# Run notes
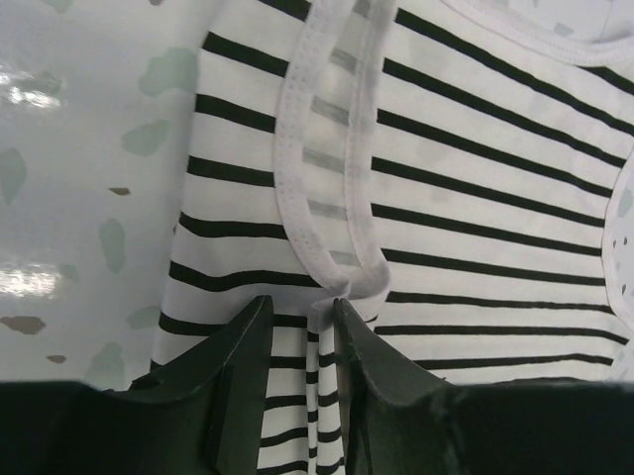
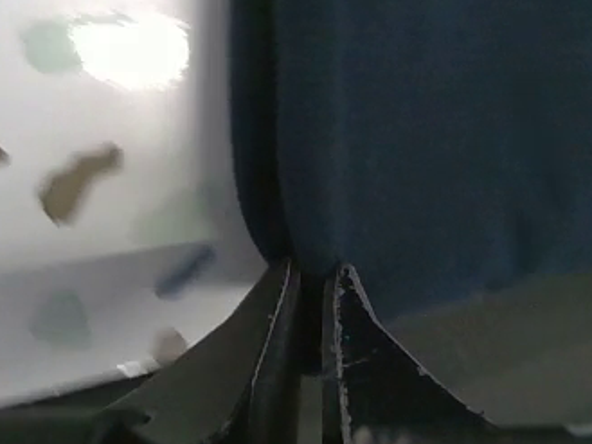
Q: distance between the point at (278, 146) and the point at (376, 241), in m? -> 0.038 meters
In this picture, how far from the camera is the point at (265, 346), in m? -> 0.100 meters
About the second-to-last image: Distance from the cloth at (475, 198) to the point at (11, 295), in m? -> 0.185 meters
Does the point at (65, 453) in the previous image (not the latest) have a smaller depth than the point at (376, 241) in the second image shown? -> yes
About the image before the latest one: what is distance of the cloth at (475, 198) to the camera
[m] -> 0.184 meters
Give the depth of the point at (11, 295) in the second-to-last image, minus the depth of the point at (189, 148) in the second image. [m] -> -0.035 meters
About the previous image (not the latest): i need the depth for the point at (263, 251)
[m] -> 0.148 meters
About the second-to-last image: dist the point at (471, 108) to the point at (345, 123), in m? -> 0.062 meters
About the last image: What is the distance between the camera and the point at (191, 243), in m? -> 0.162 meters
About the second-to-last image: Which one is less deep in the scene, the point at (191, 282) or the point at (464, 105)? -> the point at (191, 282)
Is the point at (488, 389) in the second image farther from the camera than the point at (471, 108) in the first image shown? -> yes
